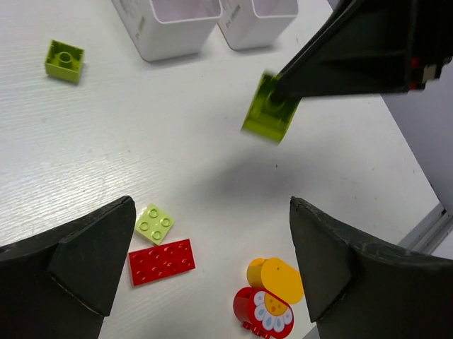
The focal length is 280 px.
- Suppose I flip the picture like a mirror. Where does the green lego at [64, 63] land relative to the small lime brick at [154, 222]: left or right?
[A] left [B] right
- B
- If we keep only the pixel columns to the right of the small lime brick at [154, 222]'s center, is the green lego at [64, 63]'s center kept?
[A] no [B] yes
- A
